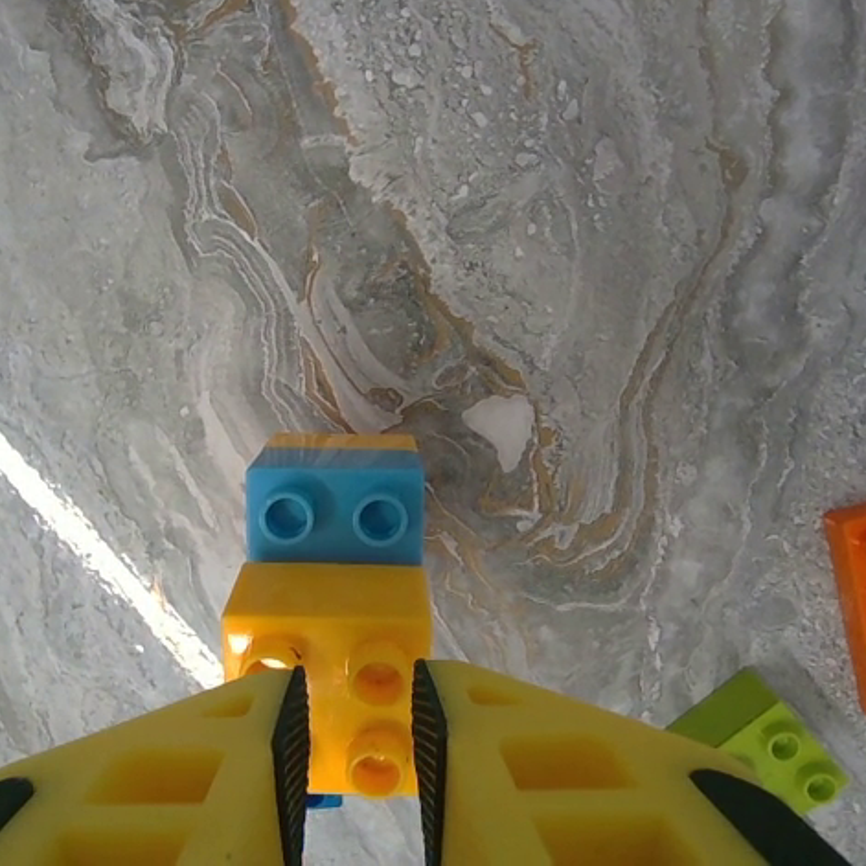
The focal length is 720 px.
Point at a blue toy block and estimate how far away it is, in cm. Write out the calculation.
Location: (322, 506)
Edges: (246, 504), (423, 507)
Size in the image = √((423 - 246)² + (507 - 504)²) = 177 px
True size ≈ 3.2 cm
Depth = focal length · true size / size in the image = 720 · 3.2 / 177 = 13.0 cm
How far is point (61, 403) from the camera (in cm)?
20.3
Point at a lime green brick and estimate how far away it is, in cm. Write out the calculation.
Location: (776, 745)
Edges: (750, 724), (828, 802)
Size in the image = √((828 - 750)² + (802 - 724)²) = 110 px
True size ≈ 2.9 cm
Depth = focal length · true size / size in the image = 720 · 2.9 / 110 = 19.0 cm
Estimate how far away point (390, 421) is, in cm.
20.2
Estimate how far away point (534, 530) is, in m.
0.206
